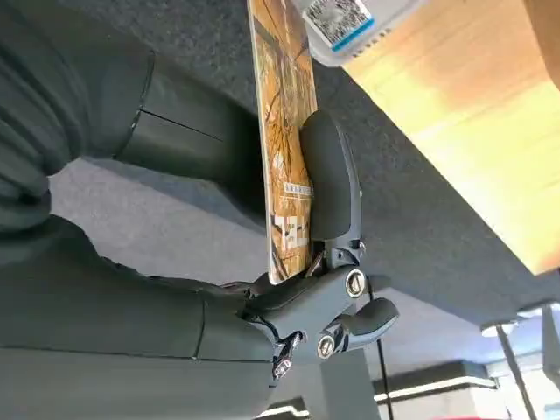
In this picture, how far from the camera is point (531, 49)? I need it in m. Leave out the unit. 0.21
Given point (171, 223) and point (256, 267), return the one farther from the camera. point (256, 267)
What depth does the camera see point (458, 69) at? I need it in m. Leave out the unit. 0.22
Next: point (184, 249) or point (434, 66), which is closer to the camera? point (434, 66)
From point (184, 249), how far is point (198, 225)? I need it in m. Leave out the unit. 0.24
